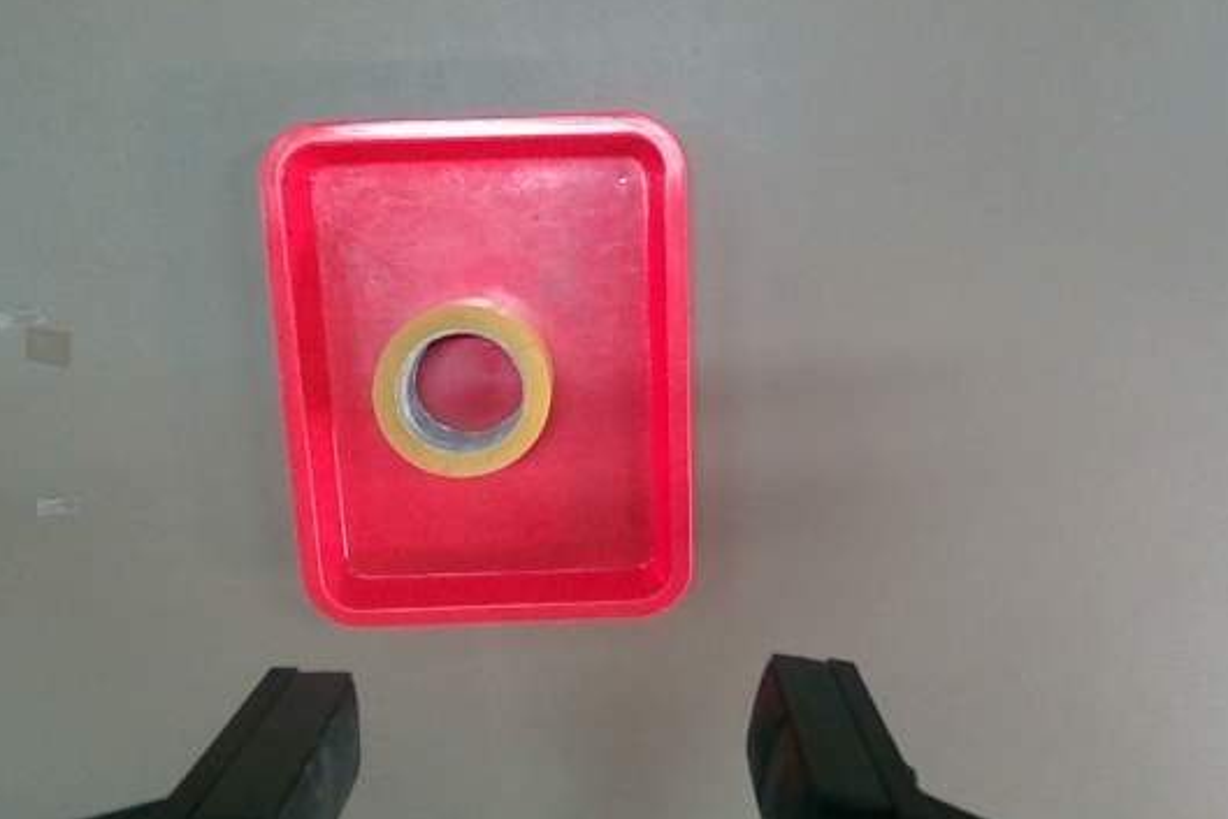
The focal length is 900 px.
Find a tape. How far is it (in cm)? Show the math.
Location: (444, 451)
Endpoints: (372, 388), (551, 388)
Apparent size = 551 - 372 = 179 px
Real size ≈ 11.3 cm
Distance from the camera = focal length * real size / apparent size = 900 * 11.3 / 179 = 56.8 cm
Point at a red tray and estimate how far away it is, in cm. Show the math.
Location: (544, 221)
Endpoints: (472, 121), (488, 620)
Apparent size = sqrt((488 - 472)^2 + (620 - 121)^2) = 499 px
Real size ≈ 33.1 cm
Distance from the camera = focal length * real size / apparent size = 900 * 33.1 / 499 = 59.7 cm
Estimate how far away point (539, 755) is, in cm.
67.1
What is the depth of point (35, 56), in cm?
56.4
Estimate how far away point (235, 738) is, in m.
0.196
